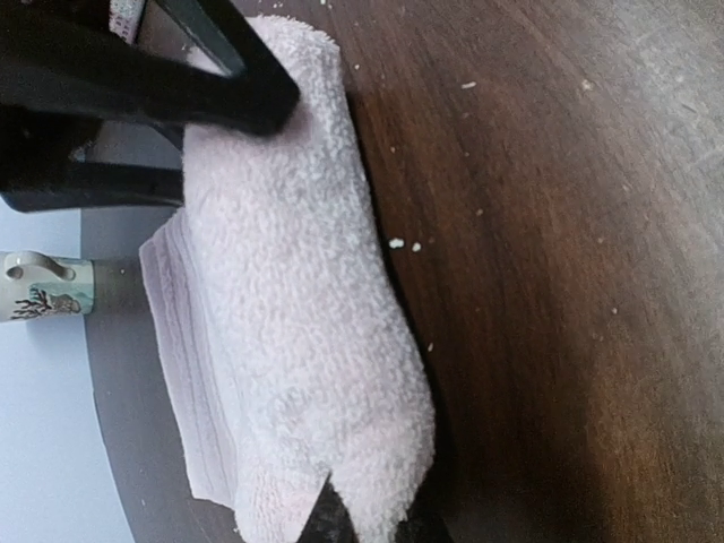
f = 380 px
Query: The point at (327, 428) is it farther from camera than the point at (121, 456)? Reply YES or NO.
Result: NO.
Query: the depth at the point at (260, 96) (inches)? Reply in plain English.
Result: Close to 2.9 inches.
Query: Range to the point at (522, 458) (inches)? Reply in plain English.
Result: Its depth is about 3.4 inches.
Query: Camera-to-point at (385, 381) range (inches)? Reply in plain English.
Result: Close to 3.0 inches.
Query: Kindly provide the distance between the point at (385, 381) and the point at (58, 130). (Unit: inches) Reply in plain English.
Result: Straight line: 4.7 inches.
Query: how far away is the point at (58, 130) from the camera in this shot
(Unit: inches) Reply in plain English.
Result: Estimated at 3.2 inches.
